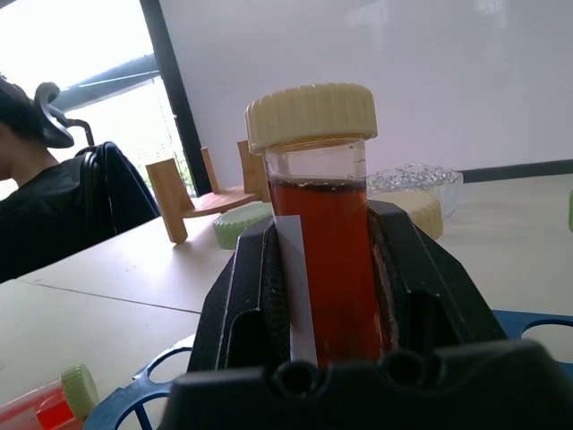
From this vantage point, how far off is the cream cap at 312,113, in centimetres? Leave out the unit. 7.8
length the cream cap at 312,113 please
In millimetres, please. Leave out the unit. 31
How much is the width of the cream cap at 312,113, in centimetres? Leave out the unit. 1.2
